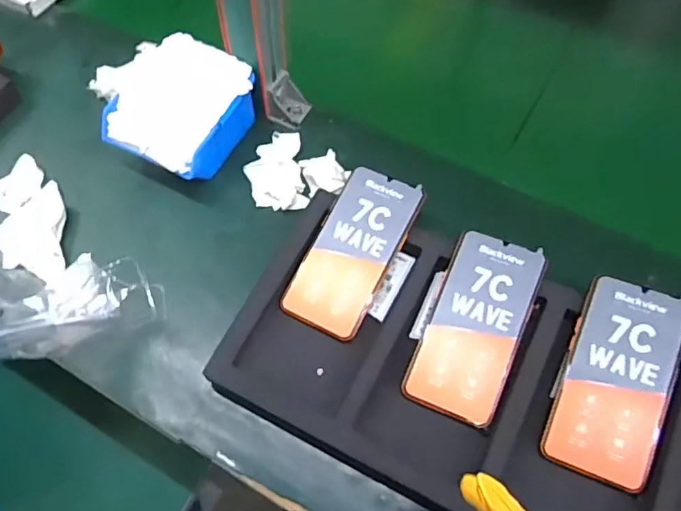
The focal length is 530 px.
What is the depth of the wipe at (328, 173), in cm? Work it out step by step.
Opposite edges: (308, 189), (351, 171)
True span across the view ≈ 4.9 cm
Apparent span = √((351 − 308)² + (189 − 171)²) = 47 px
Depth = focal length × true span ÷ apparent span = 530 × 4.9 ÷ 47 = 55.3 cm
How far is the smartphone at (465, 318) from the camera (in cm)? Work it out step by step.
Opposite edges: (507, 243), (443, 414)
True span across the view ≈ 16.0 cm
Apparent span = √((507 − 443)² + (414 − 243)²) = 183 px
Depth = focal length × true span ÷ apparent span = 530 × 16.0 ÷ 183 = 46.3 cm
